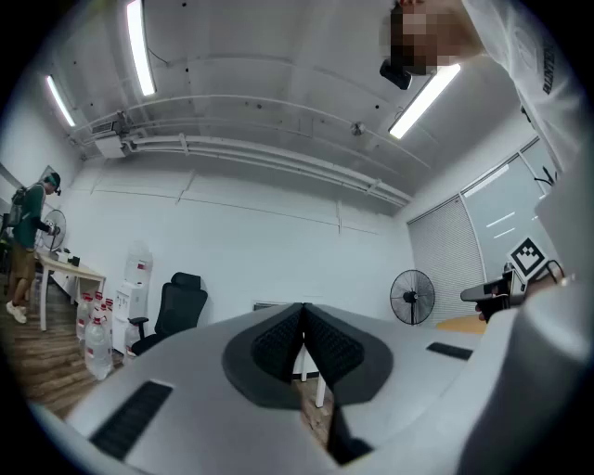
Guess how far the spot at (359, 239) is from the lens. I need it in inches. Roughly 84.7 in.
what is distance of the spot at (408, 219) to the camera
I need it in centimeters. It's 216.9 cm away.
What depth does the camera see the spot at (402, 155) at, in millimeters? Estimated at 2216 mm.
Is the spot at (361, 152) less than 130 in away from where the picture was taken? yes
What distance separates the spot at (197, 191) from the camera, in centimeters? Roughly 177.4 cm.
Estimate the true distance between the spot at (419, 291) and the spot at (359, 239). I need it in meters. Approximately 1.179 m.
